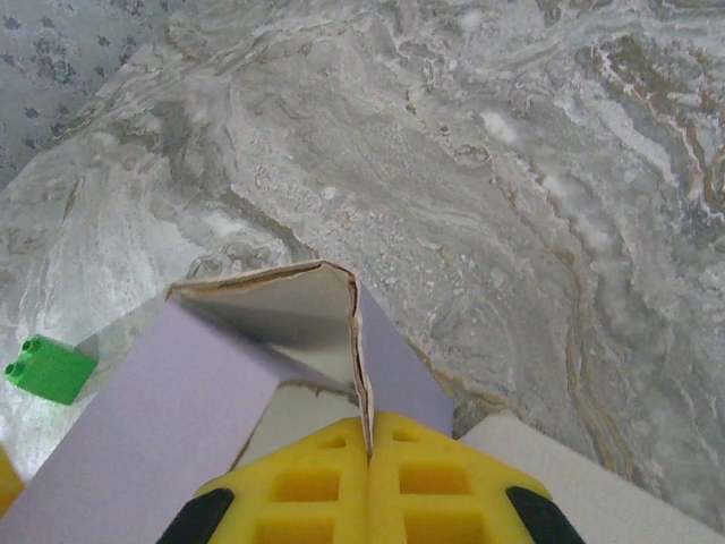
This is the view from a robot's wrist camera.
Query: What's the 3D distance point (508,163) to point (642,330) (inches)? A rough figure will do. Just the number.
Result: 5
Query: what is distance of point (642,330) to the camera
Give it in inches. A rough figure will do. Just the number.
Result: 8
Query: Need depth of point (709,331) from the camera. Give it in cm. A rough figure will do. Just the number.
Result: 18
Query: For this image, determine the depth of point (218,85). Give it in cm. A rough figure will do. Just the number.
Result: 40
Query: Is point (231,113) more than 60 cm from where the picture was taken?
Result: No.
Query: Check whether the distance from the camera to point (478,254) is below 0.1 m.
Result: No.
